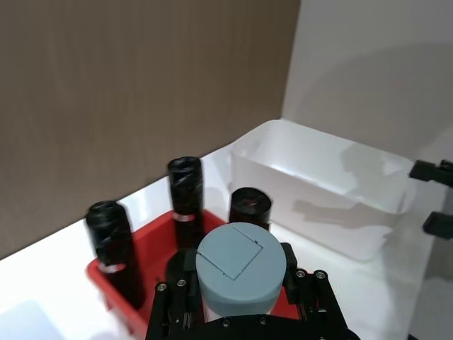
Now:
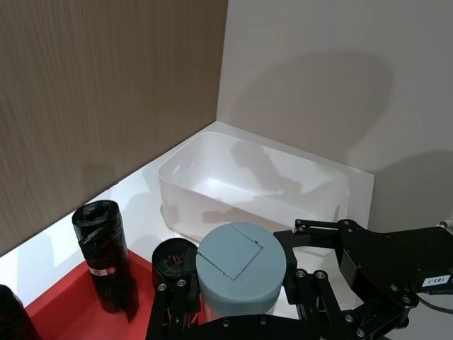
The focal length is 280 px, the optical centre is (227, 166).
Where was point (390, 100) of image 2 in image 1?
out of view
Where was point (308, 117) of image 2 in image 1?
[375, 113]
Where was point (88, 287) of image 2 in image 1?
[171, 233]
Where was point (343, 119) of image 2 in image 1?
[414, 114]
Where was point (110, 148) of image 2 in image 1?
[189, 130]
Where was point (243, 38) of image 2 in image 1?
[312, 37]
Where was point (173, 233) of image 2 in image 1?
hidden
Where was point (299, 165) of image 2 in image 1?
[364, 152]
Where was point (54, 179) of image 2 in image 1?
[145, 150]
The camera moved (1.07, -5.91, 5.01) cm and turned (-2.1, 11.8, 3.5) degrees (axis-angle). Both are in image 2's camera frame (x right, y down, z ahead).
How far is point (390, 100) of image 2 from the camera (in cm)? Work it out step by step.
In image 1: out of view, so can't triangulate
Estimated depth ≈ 63.9 cm
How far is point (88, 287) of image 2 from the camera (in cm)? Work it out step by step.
In image 1: (171, 233)
Lens distortion: small
Without the rotation = (171, 233) rotated by (2.1, -11.8, -3.5) degrees = (113, 231)
Disparity in y = 231 - 287 = -56 px
Pixels from centre = 231 - 166 = 65 px
Depth = (focal length · move down - pixels from centre · move ahead) / disparity = (280 · (-5.91) - 65 · 5.01) / (-56) = (-1654.8 - 325.65) / (-56) = -1980.45 / (-56) = 35.4 cm
